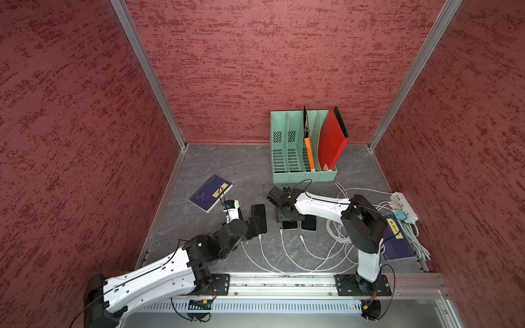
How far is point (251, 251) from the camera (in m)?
0.84
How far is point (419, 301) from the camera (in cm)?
76.8
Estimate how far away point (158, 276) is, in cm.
47.4
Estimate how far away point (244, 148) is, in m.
1.22
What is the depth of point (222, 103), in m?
1.05
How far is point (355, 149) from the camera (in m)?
1.22
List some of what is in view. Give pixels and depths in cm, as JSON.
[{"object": "bundle of white cables", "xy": [386, 208], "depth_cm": 92.4}, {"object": "green file organizer", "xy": [290, 160], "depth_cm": 115.4}, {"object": "red folder", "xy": [331, 137], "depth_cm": 99.7}, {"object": "orange folder", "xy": [306, 125], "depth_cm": 90.0}, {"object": "white power strip", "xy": [411, 217], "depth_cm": 90.0}]
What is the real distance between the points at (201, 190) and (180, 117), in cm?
44.1
